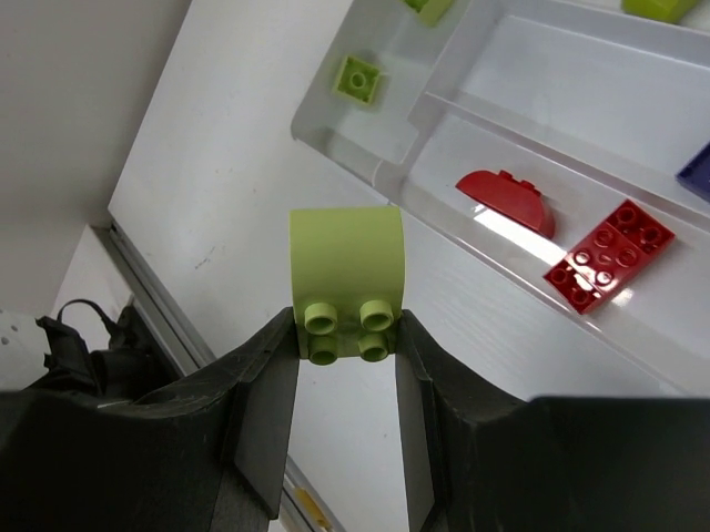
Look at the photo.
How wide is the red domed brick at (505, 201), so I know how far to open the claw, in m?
It measures about 0.023 metres.
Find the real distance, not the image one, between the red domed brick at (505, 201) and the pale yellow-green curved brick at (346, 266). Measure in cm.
That's roughly 17.9 centimetres.
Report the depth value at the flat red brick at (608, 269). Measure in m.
The camera is 0.240 metres from the flat red brick at (608, 269).
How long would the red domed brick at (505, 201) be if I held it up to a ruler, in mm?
Looks like 59 millimetres.
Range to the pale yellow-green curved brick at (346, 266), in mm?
I'd say 120 millimetres.
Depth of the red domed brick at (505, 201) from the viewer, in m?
That's 0.269 metres.
